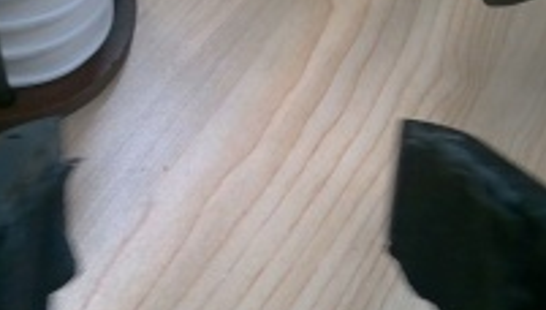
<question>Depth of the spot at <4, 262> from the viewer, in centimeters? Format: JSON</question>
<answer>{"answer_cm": 6.8}</answer>
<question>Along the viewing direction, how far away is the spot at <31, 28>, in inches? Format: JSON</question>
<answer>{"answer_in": 6.5}</answer>
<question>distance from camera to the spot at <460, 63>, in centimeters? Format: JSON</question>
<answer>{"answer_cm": 27.4}</answer>
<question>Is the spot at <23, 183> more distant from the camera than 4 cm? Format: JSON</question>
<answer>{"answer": true}</answer>
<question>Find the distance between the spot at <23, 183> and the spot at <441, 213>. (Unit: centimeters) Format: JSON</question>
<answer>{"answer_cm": 6.2}</answer>
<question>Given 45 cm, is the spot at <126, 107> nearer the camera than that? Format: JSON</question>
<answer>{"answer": true}</answer>
